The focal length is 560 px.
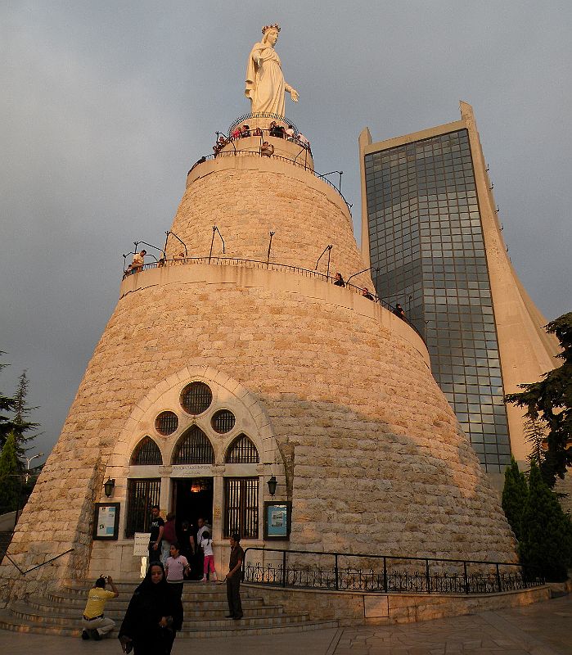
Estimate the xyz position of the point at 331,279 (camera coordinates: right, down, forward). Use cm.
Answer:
(170, -177, 2086)

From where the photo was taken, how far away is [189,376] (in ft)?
48.2

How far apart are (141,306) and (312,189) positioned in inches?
398

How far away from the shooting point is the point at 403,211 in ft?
147

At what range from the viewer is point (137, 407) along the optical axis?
1448cm

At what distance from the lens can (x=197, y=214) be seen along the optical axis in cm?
2269

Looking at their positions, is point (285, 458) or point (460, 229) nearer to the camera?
point (285, 458)

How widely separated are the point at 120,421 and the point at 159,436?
1238mm

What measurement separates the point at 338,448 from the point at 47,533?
289 inches

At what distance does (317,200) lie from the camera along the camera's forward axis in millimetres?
23594

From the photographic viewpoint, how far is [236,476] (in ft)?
44.8

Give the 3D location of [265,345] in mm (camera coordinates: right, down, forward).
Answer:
(-556, 501, 15336)

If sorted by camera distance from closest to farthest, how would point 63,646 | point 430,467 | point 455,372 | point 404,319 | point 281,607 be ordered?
point 63,646 < point 281,607 < point 430,467 < point 404,319 < point 455,372

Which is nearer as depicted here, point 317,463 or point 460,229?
point 317,463

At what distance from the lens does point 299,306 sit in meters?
16.4

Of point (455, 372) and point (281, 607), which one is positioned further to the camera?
point (455, 372)

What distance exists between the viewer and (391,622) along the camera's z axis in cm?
1048

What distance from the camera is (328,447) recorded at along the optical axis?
45.4ft

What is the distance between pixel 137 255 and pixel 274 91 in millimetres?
14411

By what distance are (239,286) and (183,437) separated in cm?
479

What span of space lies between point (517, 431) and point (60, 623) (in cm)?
2982

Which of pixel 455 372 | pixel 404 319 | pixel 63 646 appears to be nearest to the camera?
pixel 63 646

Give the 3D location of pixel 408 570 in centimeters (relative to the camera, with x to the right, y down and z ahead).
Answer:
(280, 554, 1288)
